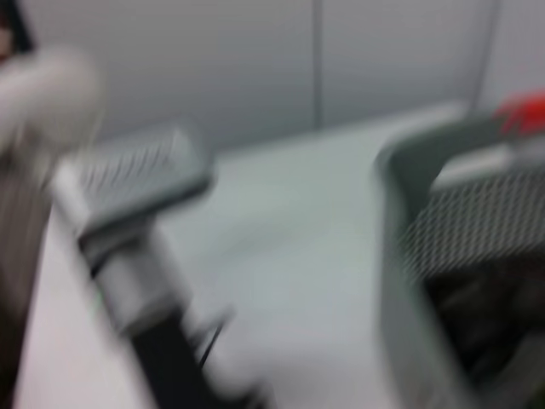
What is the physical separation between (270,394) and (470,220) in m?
0.244

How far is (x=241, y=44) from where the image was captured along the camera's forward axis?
742mm

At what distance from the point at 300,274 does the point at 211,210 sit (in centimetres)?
15.3

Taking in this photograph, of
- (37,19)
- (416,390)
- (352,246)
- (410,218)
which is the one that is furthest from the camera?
(37,19)

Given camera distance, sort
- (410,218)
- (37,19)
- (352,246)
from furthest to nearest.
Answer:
1. (37,19)
2. (352,246)
3. (410,218)

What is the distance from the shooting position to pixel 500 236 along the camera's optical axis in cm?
50.2

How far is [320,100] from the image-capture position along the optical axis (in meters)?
0.814

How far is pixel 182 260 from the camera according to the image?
1.959 ft

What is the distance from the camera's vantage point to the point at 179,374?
1.085 ft

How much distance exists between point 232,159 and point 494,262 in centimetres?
36.6

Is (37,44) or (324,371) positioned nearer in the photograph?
(324,371)

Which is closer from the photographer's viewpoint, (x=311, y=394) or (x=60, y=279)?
(x=311, y=394)

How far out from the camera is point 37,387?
50.5cm

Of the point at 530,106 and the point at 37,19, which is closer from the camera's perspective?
the point at 530,106

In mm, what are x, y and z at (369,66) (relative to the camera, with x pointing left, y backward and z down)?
(-138, -782, -212)

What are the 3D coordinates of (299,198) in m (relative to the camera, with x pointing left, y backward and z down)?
(-0.027, -0.647, -0.012)

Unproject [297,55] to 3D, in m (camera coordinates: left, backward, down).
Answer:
(-0.029, -0.761, -0.223)

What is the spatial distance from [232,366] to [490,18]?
1.924ft

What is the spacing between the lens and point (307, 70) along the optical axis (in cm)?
77.8

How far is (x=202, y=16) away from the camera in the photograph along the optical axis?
27.97 inches

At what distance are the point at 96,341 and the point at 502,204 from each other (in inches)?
16.54

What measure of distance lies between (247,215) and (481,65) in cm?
42.9

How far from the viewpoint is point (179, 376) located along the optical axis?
0.330m
